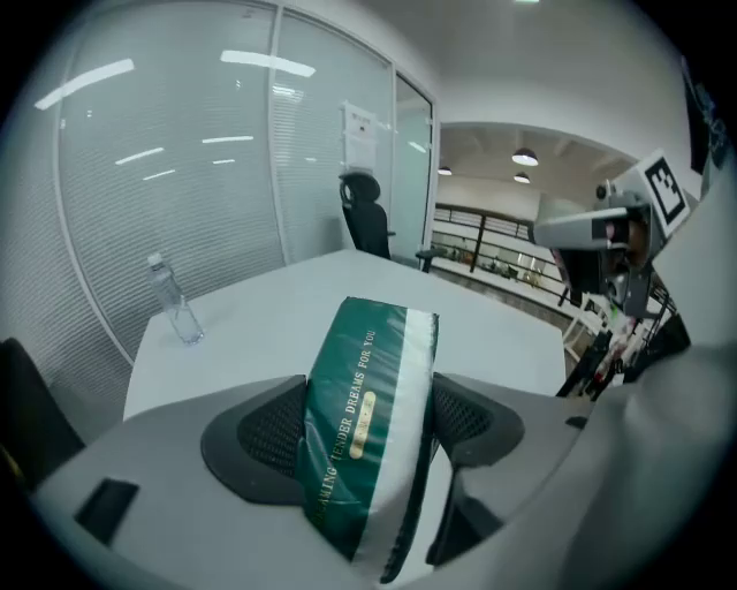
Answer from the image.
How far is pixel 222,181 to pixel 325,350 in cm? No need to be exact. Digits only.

100

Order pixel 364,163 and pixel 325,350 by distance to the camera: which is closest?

pixel 325,350

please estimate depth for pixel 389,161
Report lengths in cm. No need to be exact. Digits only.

133

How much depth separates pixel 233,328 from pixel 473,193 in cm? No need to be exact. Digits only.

299

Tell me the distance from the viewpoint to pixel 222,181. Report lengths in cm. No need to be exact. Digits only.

59

